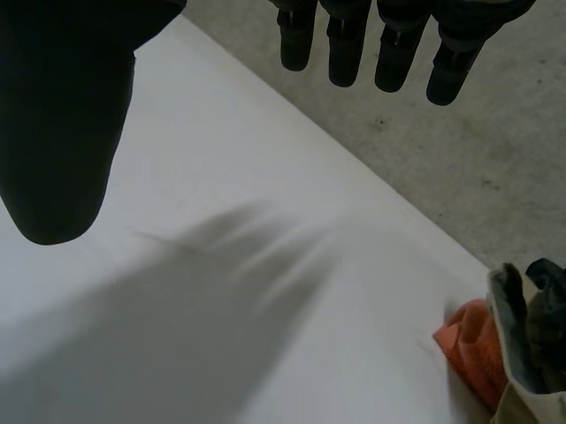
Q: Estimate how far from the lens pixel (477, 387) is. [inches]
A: About 10.2 in
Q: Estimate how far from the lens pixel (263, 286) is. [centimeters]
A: About 22.1 cm
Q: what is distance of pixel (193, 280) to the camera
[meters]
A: About 0.192 m
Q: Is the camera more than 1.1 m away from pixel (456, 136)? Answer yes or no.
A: No
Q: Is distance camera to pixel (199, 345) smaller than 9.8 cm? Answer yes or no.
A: No
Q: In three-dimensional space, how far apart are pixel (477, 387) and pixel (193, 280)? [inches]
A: About 9.0 in
